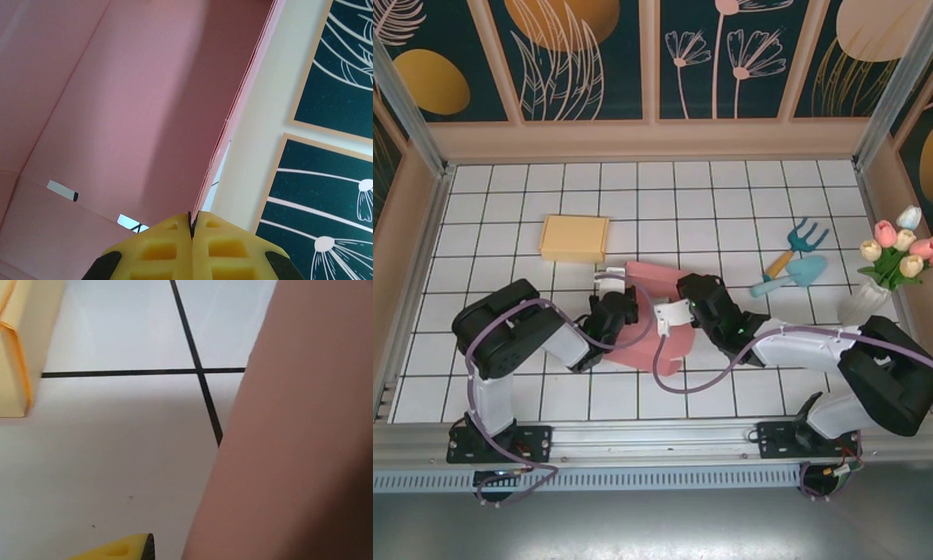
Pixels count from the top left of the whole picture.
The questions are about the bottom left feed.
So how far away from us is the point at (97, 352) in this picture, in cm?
17 cm
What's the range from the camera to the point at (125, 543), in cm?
8 cm
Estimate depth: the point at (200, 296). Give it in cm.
22 cm
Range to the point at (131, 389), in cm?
16 cm
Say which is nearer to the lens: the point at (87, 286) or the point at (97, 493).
The point at (97, 493)
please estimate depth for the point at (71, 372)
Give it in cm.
16 cm
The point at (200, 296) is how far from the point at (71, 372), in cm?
11 cm
